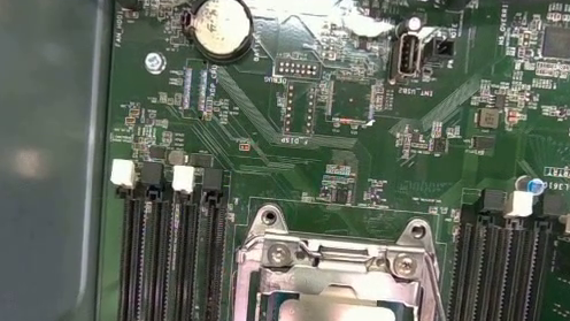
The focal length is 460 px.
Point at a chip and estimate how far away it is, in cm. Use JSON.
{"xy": [559, 43], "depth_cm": 16.8}
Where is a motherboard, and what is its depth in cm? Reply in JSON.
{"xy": [359, 147], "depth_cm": 17.1}
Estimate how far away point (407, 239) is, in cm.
17.2
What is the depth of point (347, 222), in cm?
17.3
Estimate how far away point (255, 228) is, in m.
0.171
